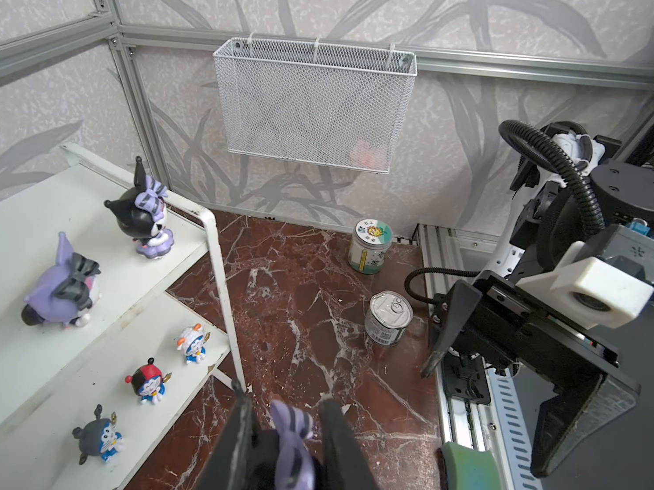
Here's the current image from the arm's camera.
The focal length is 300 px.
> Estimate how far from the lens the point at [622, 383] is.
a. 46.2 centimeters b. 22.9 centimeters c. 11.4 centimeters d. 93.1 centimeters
b
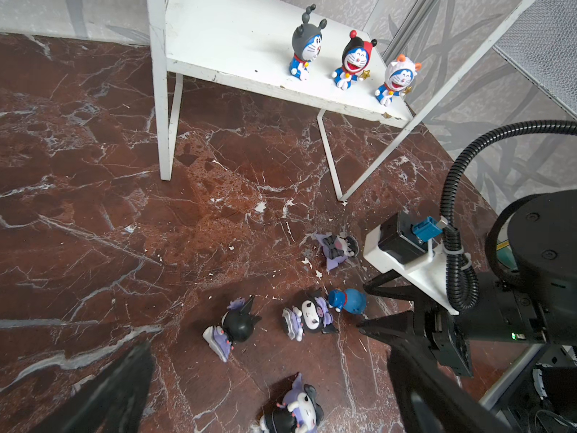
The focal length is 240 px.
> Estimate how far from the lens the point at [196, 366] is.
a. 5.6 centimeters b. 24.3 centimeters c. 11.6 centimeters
b
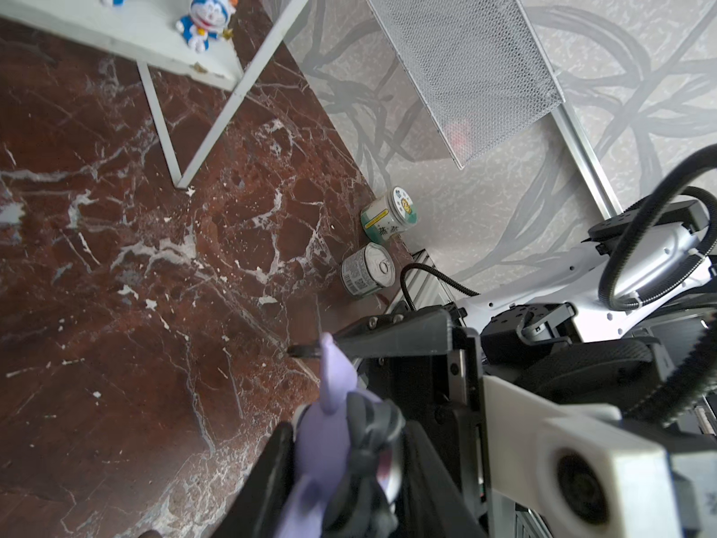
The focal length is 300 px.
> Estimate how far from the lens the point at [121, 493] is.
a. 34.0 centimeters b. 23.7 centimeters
b
